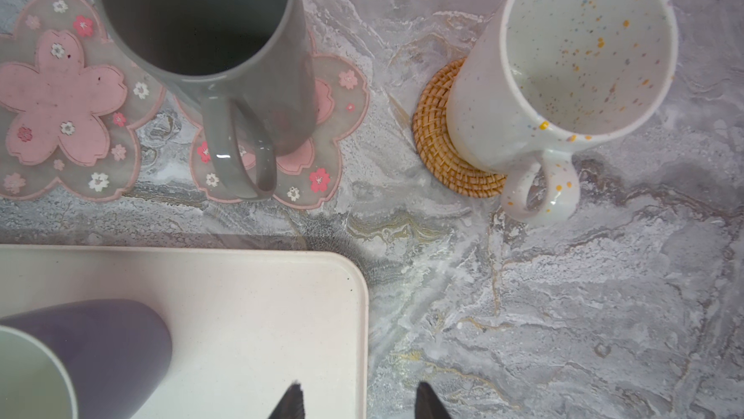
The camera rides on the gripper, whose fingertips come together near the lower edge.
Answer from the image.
**Looking at the wrist camera feed, what's the up/down separation between the dark grey mug near [236, 73] and the gripper's pointing line, in centimetres? Format: JSON Use signs: + is up.**
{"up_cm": 9.2}

**Is the speckled cup near [564, 78] positioned to the left or right of the gripper in this frame? Format: JSON**
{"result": "right"}

**Estimate the camera's range to the dark grey mug near [236, 73]. Report lengths in centimetres. Format: JSON**
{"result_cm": 11.5}

**Teleop question: on the wrist feed, do I drive up or down to aim at the speckled cup near [564, 78]? Format: JSON**
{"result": "up"}

**Approach-axis distance from fingertips to the speckled cup near [564, 78], please. Report lengths in centimetres. Format: JSON**
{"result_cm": 16.2}

